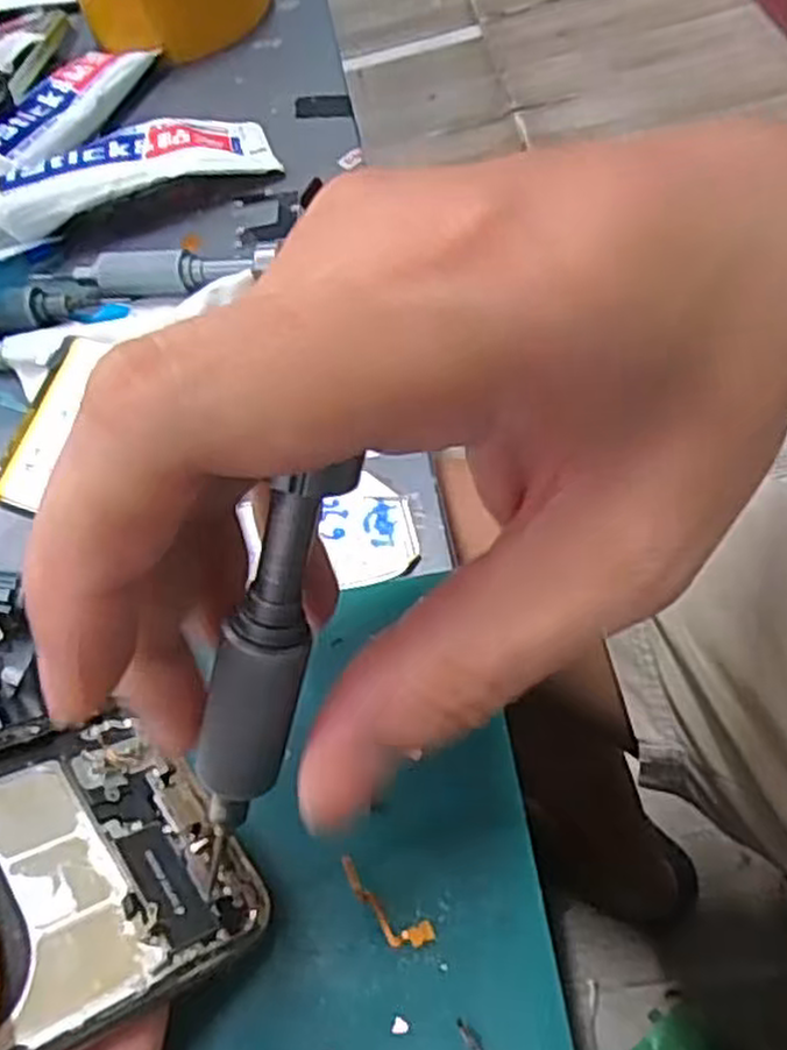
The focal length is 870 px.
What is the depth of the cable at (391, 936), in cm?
17.9
